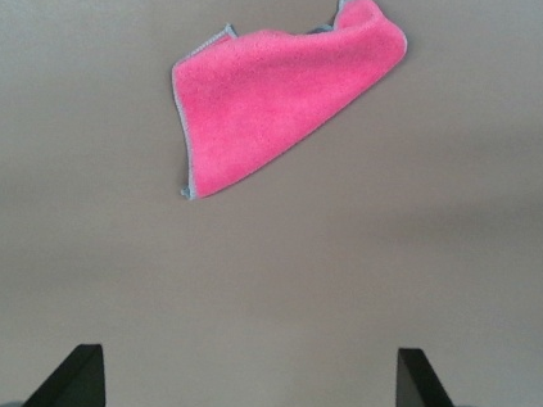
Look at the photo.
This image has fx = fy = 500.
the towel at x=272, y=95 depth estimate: 50.8 cm
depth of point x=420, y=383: 12.6 cm
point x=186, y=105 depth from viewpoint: 51.3 cm
